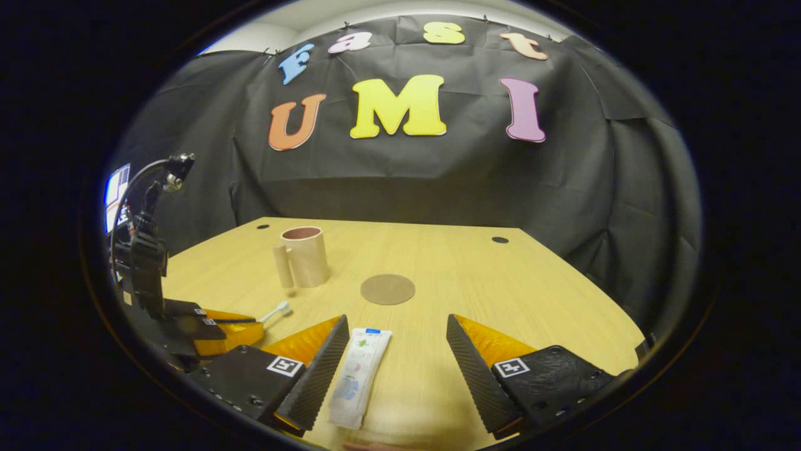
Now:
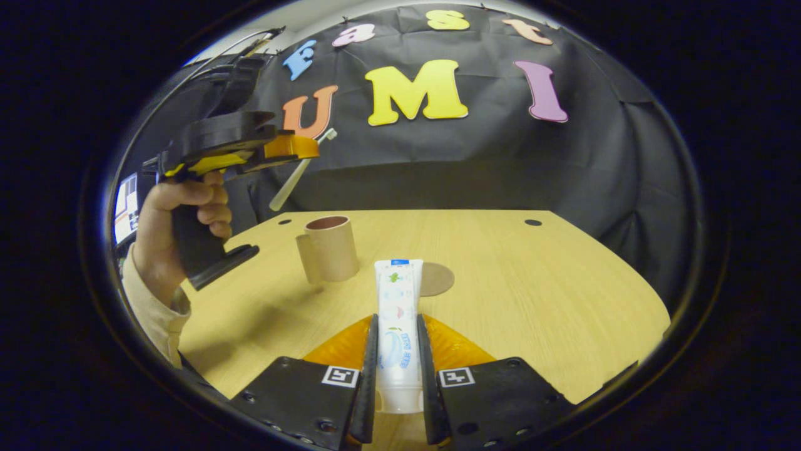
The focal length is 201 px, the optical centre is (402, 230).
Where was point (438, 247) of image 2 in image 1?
[404, 260]
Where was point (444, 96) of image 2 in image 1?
[425, 112]
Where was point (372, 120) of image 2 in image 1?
[353, 133]
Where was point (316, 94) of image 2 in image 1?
[305, 101]
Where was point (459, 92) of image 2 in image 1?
[440, 109]
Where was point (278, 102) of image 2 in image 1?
[268, 106]
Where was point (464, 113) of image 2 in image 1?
[442, 130]
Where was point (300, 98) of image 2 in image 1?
[289, 103]
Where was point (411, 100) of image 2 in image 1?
[393, 115]
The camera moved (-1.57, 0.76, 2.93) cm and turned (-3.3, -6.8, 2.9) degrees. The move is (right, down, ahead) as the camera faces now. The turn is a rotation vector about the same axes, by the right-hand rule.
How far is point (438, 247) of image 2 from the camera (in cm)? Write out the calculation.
Match in image 1: (404, 260)
Lens distortion: small
With the camera's turn undone = (404, 260) rotated by (3.3, 6.8, -2.9) degrees = (429, 248)
Parallax in x = 429 - 438 = -9 px, too small to triangulate
Estimated depth ≈ 41.4 cm
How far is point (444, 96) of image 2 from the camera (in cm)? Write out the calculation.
Match in image 1: (425, 112)
Lens distortion: too large to triangulate
Estimated depth ≈ 53.3 cm
